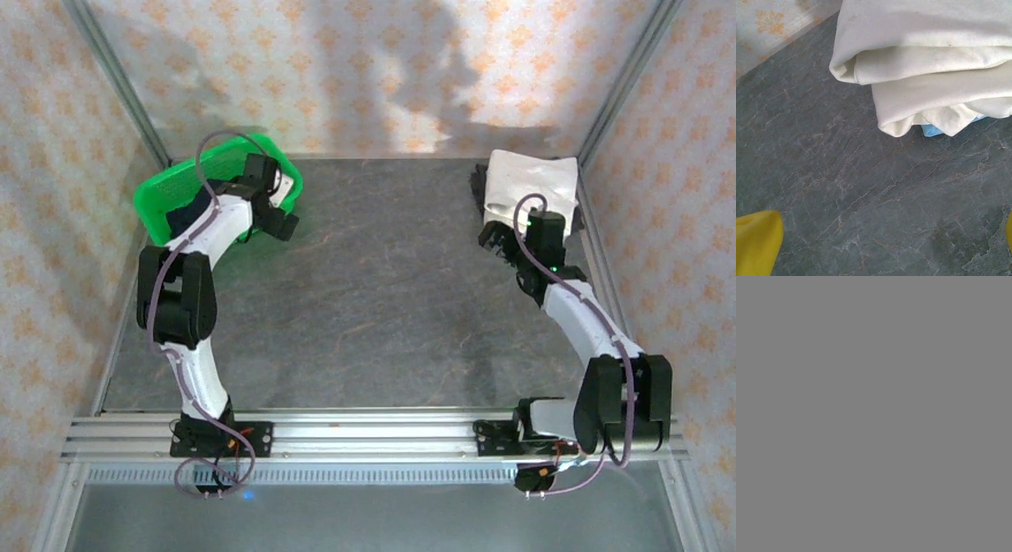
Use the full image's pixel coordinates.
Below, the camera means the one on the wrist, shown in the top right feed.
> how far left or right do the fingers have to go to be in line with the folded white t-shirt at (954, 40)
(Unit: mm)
right: 41
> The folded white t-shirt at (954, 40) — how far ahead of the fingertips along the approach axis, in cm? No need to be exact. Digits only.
10
